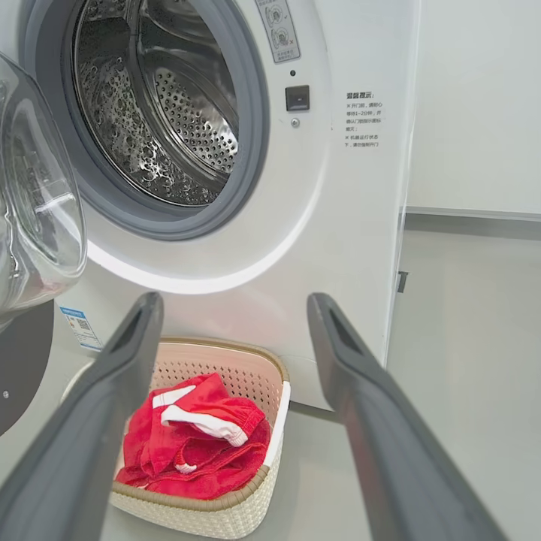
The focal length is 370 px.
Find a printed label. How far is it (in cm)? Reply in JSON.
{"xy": [366, 113], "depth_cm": 29.0}
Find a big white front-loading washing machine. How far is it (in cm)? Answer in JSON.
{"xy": [276, 149], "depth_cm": 35.7}
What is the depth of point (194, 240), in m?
0.473
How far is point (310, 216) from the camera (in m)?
0.363
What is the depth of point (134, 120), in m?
0.711
